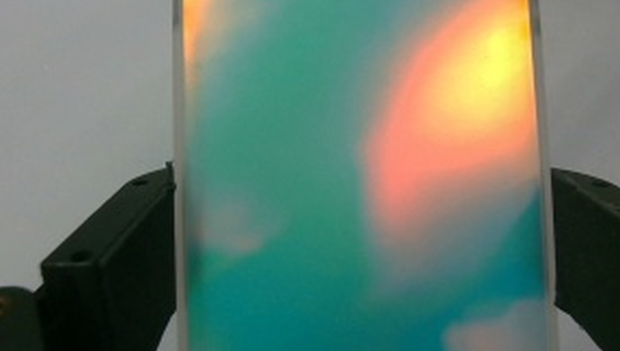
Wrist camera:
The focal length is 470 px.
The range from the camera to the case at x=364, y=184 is 3.2 inches.
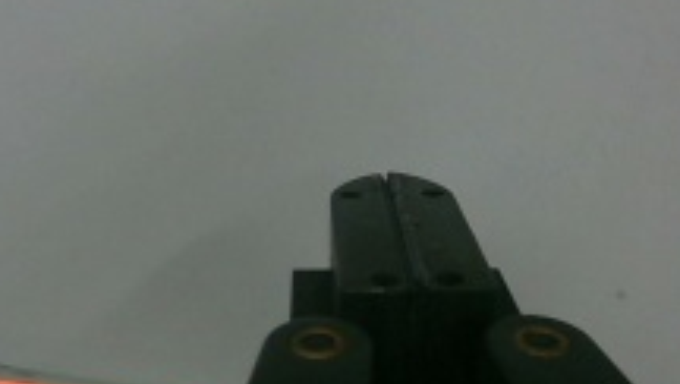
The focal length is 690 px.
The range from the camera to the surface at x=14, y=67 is 6.3 inches.
